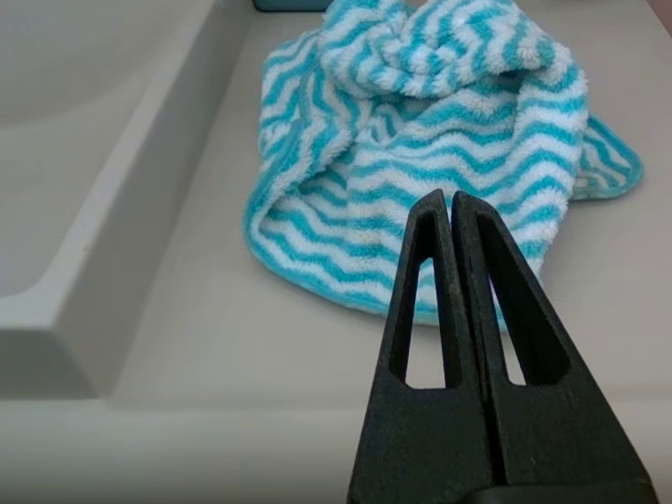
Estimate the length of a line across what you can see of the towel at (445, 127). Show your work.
True size ~ 19.1 cm
Opposite edges: (274, 271), (552, 38)
Apparent size = sqrt((552 - 274)**2 + (271 - 38)**2) = 363 px
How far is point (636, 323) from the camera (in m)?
0.287
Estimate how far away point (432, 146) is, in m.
0.326
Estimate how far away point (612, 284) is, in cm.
30.3
